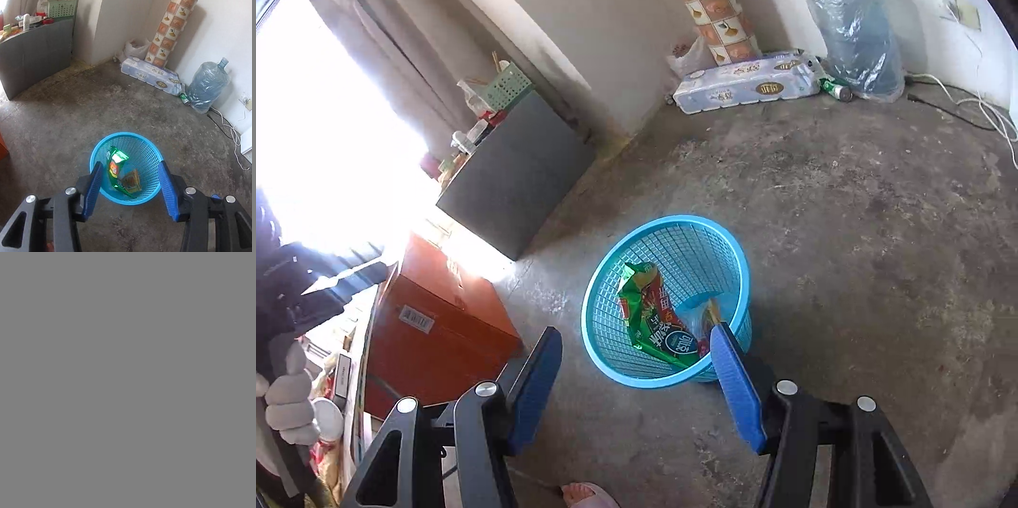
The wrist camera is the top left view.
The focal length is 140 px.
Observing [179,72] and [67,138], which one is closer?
[67,138]

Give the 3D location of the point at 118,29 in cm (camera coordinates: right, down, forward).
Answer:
(-6.8, -78.2, 93.4)

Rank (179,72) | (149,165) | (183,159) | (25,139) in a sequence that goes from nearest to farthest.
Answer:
(149,165) < (25,139) < (183,159) < (179,72)

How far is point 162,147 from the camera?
2.511 feet

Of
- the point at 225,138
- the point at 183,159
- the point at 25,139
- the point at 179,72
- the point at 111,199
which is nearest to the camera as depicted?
the point at 111,199

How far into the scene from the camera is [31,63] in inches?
26.11

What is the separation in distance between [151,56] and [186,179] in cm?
96.9

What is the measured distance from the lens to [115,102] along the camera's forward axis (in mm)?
876

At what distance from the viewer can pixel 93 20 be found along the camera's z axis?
0.744 metres

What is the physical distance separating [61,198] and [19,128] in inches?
30.47

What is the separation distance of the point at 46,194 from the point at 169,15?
1.314 metres

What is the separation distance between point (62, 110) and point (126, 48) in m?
0.795

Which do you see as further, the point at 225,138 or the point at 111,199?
the point at 225,138

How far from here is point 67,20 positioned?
2.099 ft

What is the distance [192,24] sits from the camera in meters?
0.849

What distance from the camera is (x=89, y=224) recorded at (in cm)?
46.4

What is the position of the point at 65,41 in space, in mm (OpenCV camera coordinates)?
(-419, -580, 767)

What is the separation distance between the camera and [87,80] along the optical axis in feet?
3.075

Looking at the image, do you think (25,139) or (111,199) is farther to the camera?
(25,139)

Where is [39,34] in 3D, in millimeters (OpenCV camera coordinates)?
(-511, -541, 573)

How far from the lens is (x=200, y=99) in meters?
0.978

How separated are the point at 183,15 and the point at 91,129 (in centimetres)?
100.1

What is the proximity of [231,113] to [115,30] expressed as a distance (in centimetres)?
127.5
